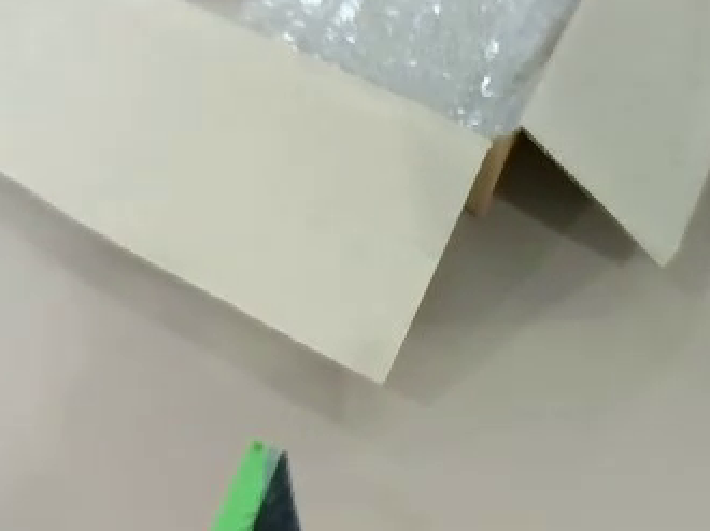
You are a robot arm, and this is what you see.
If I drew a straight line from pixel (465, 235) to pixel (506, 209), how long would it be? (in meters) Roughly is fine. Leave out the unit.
0.03
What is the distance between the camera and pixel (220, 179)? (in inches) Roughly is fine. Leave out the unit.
15
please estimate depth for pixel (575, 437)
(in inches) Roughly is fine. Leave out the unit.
15
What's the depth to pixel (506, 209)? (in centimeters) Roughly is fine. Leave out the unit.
42
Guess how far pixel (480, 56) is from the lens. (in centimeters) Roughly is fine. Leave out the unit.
44
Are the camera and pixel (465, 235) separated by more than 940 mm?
no
